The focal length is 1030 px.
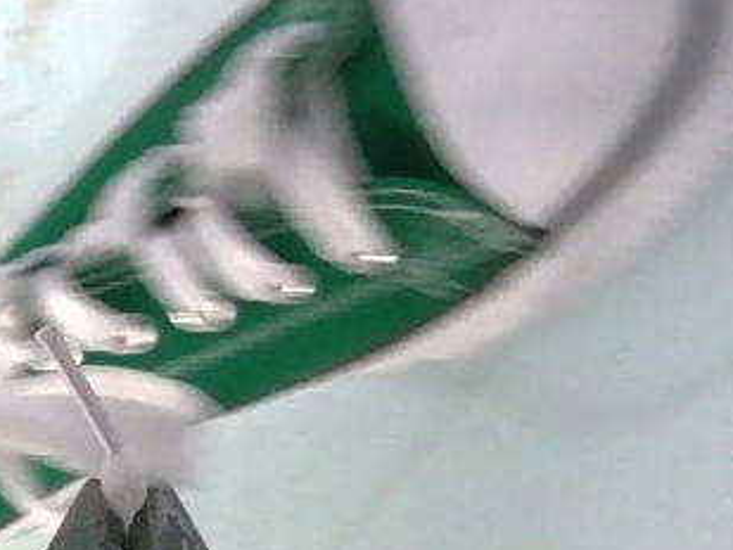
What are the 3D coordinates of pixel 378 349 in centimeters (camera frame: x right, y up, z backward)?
(0.2, -1.6, -22.2)

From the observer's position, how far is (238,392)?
22.9 cm

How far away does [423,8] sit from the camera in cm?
20.4

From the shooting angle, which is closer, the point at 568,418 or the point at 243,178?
the point at 243,178

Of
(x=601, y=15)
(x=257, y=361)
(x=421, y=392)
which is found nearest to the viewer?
(x=601, y=15)

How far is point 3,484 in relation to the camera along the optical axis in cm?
24.8

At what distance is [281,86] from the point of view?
208mm

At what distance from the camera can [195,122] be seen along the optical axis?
0.213 metres

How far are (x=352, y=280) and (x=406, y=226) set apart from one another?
0.016 m

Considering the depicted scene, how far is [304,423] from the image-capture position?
261 mm

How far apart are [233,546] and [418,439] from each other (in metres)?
0.062

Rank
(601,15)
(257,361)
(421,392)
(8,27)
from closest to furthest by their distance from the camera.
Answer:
(601,15), (257,361), (421,392), (8,27)

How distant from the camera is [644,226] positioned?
0.230m

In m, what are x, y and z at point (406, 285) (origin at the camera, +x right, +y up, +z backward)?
(0.007, -0.002, -0.209)

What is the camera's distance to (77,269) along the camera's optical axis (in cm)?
21.0

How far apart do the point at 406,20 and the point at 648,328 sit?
8.2 cm

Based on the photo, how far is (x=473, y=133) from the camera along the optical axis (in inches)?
7.85

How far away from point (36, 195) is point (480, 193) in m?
0.156

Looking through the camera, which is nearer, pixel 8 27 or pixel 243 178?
pixel 243 178

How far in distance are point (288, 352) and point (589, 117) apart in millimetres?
74

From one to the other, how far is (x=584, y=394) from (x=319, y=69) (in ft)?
0.296

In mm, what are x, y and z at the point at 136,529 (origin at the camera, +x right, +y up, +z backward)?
(-27, -30, -116)

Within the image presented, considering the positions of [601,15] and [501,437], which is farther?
[501,437]
